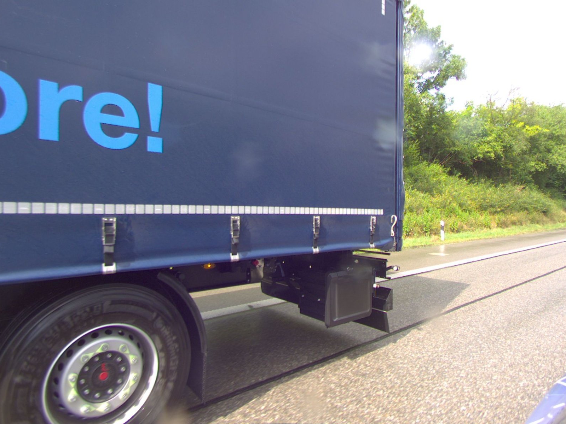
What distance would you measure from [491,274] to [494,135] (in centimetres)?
3191

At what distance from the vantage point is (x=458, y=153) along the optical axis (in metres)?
35.0

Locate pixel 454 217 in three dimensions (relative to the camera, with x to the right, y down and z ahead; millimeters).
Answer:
(11391, 368, 23305)

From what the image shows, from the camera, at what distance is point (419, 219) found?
2082cm

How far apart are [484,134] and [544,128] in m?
18.4

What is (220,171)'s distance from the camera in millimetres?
2324

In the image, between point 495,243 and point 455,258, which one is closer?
point 455,258

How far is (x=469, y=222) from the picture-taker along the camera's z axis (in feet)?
82.9

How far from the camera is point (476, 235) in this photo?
21.0 meters

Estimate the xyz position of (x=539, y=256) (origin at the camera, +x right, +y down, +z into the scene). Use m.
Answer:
(8.19, 1.37, 11.16)

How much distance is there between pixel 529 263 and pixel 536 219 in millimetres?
30937

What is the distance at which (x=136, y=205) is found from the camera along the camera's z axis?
1.92 metres

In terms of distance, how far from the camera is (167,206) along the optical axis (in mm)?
2017

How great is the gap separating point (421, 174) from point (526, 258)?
751 inches

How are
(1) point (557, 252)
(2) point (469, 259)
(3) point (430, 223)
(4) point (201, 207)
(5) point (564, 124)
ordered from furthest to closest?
1. (5) point (564, 124)
2. (3) point (430, 223)
3. (1) point (557, 252)
4. (2) point (469, 259)
5. (4) point (201, 207)

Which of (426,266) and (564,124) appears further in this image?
(564,124)

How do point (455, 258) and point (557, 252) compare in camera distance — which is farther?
point (557, 252)

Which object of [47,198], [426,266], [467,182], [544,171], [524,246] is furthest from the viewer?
[544,171]

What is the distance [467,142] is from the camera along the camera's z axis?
37413 millimetres

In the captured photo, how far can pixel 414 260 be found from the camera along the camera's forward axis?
1018 centimetres

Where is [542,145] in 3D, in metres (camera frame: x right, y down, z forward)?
(34.27, -8.48, 46.10)

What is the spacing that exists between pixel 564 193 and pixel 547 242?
51154mm

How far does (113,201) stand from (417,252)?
11.5 m
